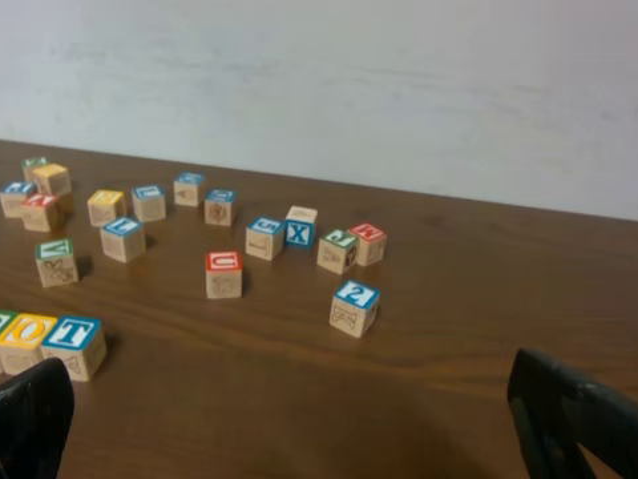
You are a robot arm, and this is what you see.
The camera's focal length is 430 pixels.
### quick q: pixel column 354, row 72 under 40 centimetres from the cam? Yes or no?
No.

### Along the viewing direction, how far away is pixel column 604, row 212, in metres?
The depth is 0.610 metres.

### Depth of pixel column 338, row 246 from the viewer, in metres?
The depth is 0.416 metres.

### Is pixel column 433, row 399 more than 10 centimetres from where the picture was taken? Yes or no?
Yes.

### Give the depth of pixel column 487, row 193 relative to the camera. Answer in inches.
24.1 inches from the camera.

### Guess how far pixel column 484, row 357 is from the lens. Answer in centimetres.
Roughly 35.0 centimetres.

